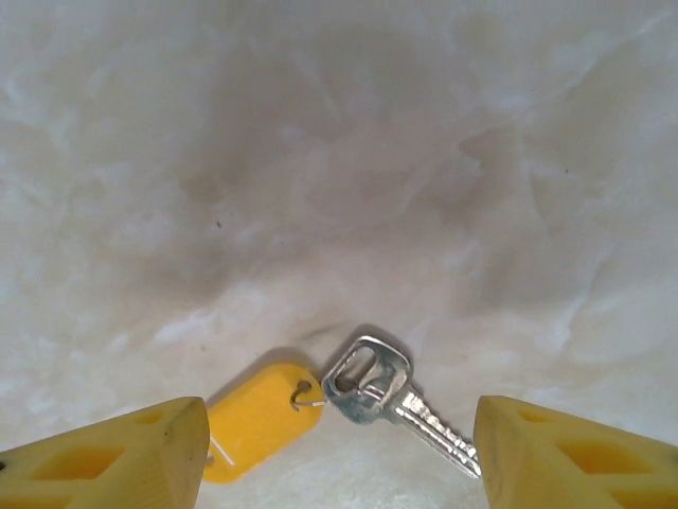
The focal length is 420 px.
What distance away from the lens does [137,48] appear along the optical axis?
114mm

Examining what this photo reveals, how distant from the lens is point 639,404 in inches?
4.53

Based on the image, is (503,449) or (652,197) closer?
(503,449)

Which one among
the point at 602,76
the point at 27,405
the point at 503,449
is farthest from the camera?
the point at 27,405

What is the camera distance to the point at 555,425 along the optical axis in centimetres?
7.4

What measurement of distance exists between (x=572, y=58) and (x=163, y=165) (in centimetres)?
11.3

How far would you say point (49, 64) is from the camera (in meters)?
0.116

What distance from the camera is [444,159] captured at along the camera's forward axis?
111 millimetres

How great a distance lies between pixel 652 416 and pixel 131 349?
5.94 inches

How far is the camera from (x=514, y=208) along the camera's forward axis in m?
0.112

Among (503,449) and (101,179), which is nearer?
(503,449)

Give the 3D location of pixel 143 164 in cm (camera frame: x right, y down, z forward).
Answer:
(-5.6, -2.7, 11.8)

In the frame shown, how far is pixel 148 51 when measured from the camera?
0.114 m

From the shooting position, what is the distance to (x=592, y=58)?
106 mm

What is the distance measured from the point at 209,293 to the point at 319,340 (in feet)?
0.114

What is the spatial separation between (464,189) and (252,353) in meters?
0.076

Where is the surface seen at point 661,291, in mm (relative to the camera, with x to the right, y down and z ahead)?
(87, 9, 111)

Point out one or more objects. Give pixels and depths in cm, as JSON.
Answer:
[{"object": "key", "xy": [370, 380], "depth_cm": 12.0}]
